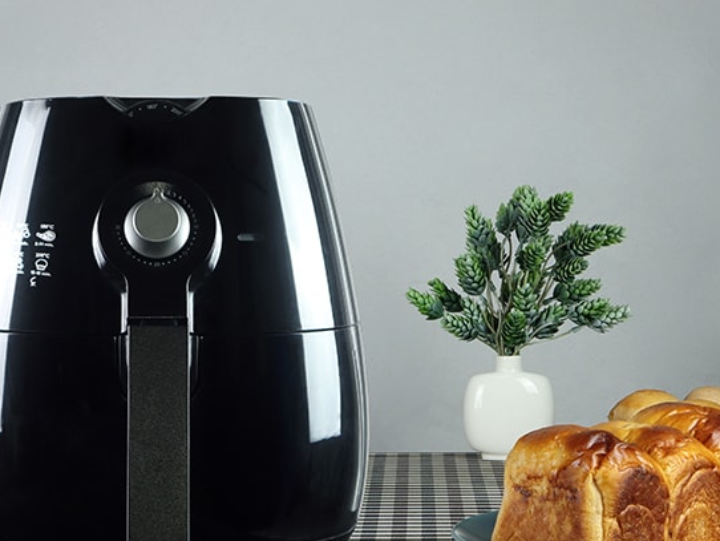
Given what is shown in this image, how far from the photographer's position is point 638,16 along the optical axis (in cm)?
230

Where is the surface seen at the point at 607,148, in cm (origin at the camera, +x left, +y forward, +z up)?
(-49, 232, 24)

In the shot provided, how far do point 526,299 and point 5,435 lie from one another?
0.72 m

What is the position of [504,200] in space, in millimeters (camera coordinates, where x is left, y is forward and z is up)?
(-289, 2328, 141)

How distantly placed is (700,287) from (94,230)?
6.29 ft

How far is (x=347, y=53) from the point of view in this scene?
233 cm

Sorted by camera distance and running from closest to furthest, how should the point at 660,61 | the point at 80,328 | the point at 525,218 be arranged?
1. the point at 80,328
2. the point at 525,218
3. the point at 660,61

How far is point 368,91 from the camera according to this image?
7.65ft

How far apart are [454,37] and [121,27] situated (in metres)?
0.67

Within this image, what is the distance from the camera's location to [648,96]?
2303mm

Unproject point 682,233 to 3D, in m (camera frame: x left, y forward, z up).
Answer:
(-0.65, 2.33, 0.07)

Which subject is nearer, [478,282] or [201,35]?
[478,282]

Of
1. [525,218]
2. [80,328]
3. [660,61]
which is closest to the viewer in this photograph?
[80,328]

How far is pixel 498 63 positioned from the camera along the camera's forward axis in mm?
2317

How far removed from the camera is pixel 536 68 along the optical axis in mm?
2315

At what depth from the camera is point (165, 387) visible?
23.8 inches

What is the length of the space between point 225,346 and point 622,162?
182 centimetres

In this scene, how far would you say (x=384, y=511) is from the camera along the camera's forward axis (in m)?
0.91

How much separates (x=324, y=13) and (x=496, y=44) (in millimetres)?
345

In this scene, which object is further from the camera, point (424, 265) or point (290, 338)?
point (424, 265)

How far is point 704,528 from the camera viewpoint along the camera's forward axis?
69cm

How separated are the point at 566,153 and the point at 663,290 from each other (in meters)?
0.34

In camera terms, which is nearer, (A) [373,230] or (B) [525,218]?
(B) [525,218]
